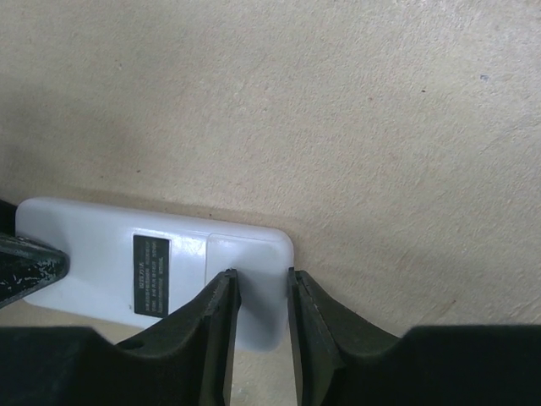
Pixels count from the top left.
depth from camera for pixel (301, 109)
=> 6.1 inches
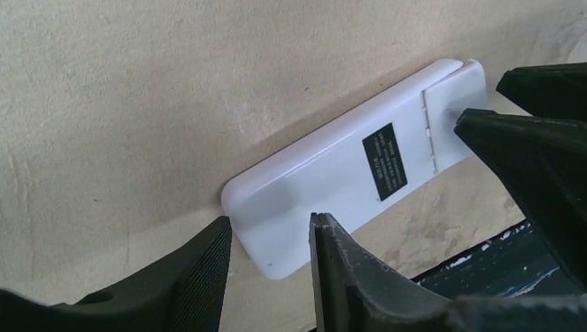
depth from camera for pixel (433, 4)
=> 7.0 inches
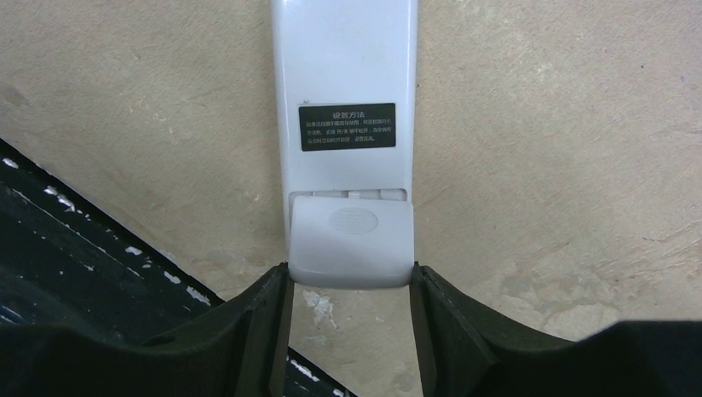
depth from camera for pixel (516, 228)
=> 7.1 inches
